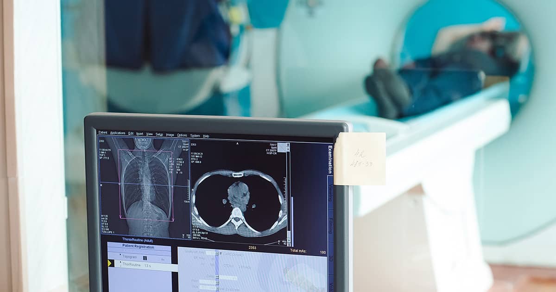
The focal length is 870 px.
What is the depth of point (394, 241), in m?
4.470
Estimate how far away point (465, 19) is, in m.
4.210
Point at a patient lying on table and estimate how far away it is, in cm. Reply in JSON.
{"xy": [447, 69], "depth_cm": 429.4}
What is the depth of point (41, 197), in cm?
403.8
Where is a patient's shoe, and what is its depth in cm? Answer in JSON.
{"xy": [381, 97], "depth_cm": 434.8}
